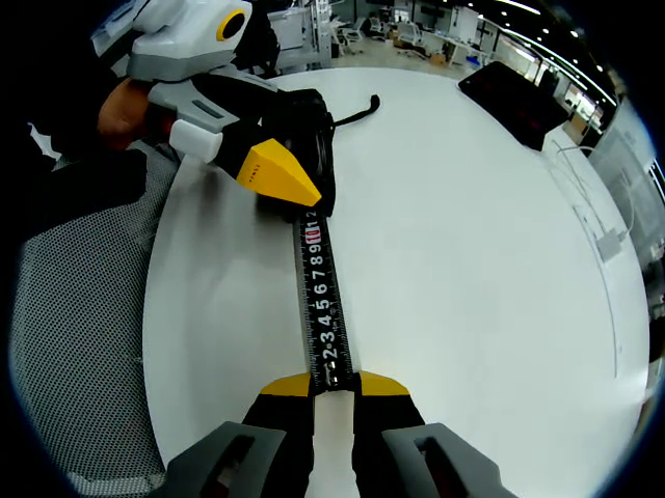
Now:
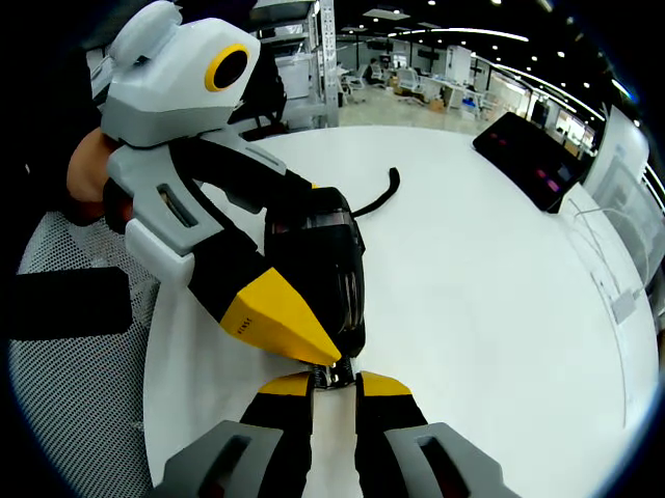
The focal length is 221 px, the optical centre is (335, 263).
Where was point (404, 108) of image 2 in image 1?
[404, 60]
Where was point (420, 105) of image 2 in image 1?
[421, 58]
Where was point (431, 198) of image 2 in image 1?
[408, 119]
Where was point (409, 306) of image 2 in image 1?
[380, 189]
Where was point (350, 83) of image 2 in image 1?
[347, 35]
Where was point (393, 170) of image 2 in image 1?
[374, 97]
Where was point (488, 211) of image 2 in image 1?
[463, 133]
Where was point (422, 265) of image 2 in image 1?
[393, 161]
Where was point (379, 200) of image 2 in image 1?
[357, 115]
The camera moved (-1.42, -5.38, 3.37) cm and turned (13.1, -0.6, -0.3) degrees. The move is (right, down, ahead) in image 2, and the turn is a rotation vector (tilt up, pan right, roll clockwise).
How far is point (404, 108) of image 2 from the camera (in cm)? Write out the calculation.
In image 1: (404, 60)
Lens distortion: too large to triangulate
Estimated depth ≈ 271.1 cm
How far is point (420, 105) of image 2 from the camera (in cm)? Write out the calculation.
In image 1: (421, 58)
Lens distortion: too large to triangulate
Estimated depth ≈ 288.4 cm
